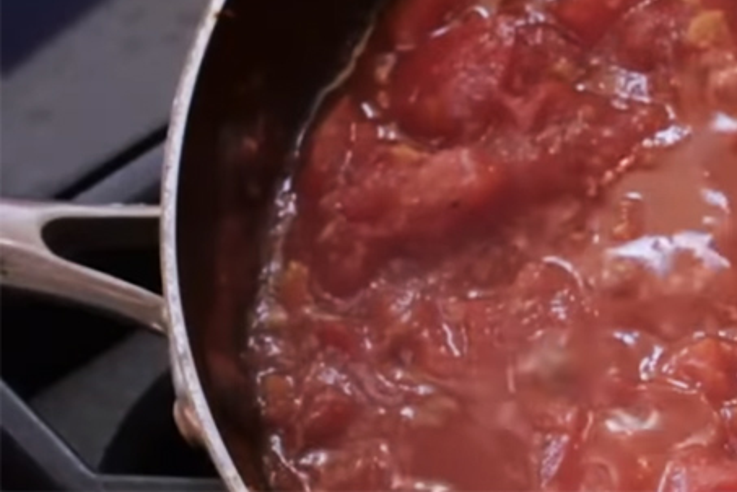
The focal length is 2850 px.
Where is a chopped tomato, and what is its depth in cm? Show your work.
Location: (425, 196)
Endpoints: (342, 210), (506, 181)
Apparent span = sqrt((506 - 342)^2 + (210 - 181)^2) = 167 px
Physical span: about 3.3 cm
Distance from the camera = focal length * physical span / apparent span = 2850 * 3.3 / 167 = 56.3 cm
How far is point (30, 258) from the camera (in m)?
0.521
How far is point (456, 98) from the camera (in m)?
0.580
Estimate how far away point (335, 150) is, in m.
0.590
